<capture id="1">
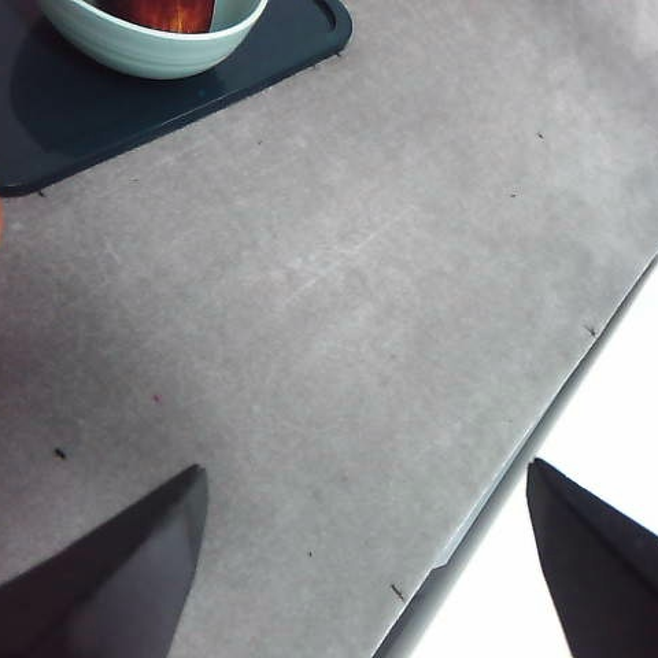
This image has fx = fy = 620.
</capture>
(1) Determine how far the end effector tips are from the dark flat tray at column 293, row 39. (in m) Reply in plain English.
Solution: The separation between the fingertips and the dark flat tray at column 293, row 39 measures 0.346 meters.
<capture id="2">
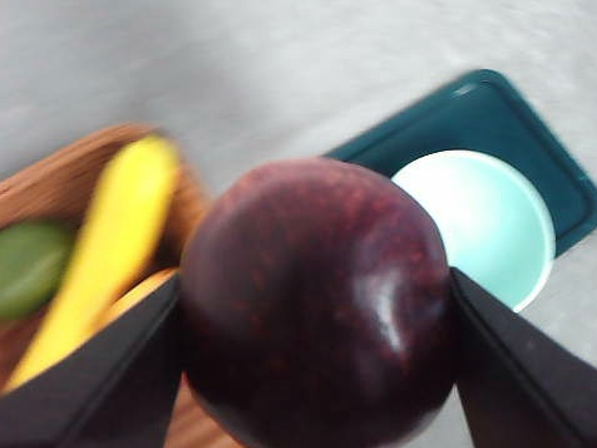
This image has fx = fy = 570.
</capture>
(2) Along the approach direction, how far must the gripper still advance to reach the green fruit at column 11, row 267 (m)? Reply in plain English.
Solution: Only counting the approach direction, the green fruit at column 11, row 267 is forward of the fingertip plane by 0.209 meters.
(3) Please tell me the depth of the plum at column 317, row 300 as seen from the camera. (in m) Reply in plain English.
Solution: The plum at column 317, row 300 is at a depth of 0.090 meters.
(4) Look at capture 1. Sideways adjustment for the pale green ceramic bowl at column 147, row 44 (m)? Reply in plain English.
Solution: Measured sideways from the fingers, the position of the pale green ceramic bowl at column 147, row 44 is 0.102 meters to the left.
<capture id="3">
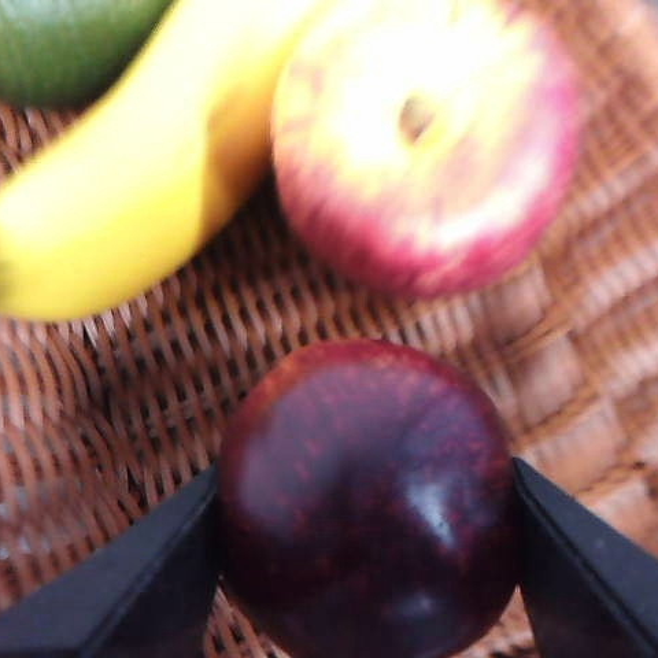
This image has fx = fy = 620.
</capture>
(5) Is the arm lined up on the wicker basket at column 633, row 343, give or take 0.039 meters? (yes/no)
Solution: No.
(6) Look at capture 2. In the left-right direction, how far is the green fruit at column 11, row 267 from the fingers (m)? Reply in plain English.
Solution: The lateral move that lines the hand up with the green fruit at column 11, row 267 is 0.196 meters to the left.
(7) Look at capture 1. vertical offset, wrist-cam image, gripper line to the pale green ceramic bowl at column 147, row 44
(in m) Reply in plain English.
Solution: Looking through the wrist camera, the vertical separation between the gripper's forward line and the pale green ceramic bowl at column 147, row 44 is 0.093 meters up.
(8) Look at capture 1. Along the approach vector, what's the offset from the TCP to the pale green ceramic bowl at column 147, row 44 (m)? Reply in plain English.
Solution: Along where the gripper points, the separation between its tips and the pale green ceramic bowl at column 147, row 44 is 0.208 meters.
